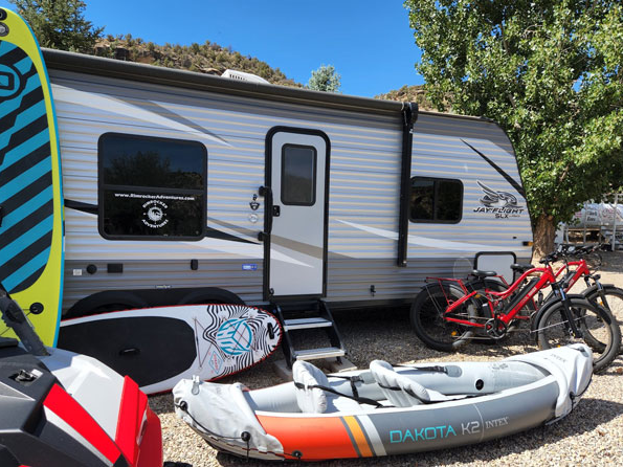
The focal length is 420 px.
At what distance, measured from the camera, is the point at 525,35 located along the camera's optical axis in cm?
1077

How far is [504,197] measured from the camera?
554 centimetres

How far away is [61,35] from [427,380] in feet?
69.8

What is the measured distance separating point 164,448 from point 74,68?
323 centimetres

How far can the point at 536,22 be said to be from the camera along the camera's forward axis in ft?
35.9

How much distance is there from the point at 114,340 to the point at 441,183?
3.98 meters

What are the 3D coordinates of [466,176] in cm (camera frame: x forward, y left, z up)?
(531, -196, 72)

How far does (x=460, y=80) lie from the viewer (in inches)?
451

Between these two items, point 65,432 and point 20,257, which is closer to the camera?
point 65,432

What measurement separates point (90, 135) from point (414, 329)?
398 cm

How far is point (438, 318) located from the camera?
516 cm

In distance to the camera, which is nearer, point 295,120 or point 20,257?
point 20,257

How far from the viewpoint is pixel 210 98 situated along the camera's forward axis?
412cm

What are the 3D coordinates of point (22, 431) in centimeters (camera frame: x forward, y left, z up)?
(111, 79, -54)

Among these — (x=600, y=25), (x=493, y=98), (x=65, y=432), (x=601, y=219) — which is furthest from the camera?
(x=601, y=219)

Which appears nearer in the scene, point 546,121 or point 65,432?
point 65,432

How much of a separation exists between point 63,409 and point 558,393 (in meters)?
3.30

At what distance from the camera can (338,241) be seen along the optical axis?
15.3ft

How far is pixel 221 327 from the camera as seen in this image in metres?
3.85

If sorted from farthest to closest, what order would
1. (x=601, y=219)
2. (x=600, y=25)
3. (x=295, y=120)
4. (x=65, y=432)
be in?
(x=601, y=219) > (x=600, y=25) > (x=295, y=120) > (x=65, y=432)

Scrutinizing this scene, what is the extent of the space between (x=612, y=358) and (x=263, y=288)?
3628mm

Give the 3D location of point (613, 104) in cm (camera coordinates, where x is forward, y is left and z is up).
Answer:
(950, -674, 290)

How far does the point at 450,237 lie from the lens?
524 centimetres
